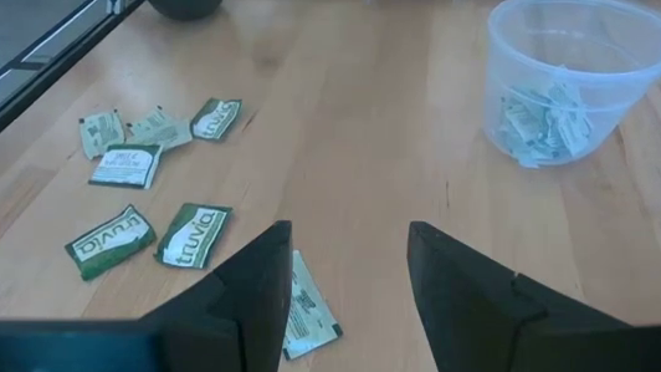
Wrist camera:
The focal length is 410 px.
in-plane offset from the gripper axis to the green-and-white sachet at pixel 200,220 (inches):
left 3.4 / down 2.6
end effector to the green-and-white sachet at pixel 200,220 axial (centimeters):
15.3
